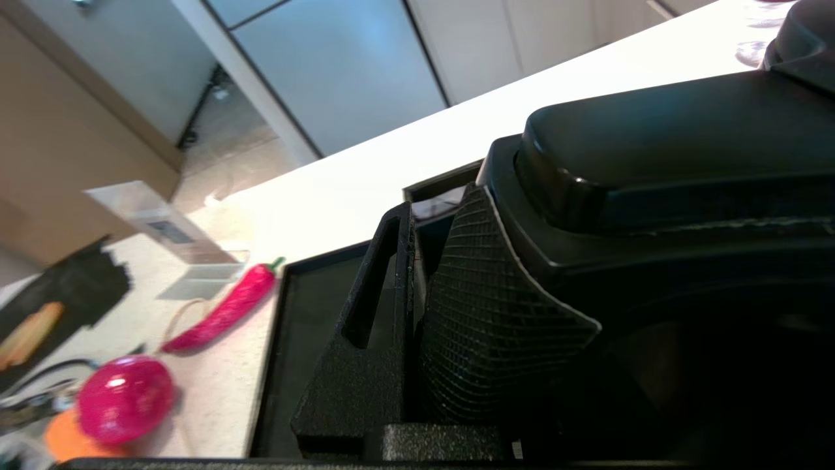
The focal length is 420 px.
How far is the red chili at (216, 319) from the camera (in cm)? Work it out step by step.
Actual size ≈ 15.1 cm
Endpoints: (180, 352), (280, 263)
Apparent size = sqrt((280 - 180)^2 + (352 - 263)^2) = 134 px
Depth = focal length * actual size / apparent size = 420 * 15.1 / 134 = 47.3 cm
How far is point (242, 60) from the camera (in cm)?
160.3
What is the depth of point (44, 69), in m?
2.28
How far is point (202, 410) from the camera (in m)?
0.42
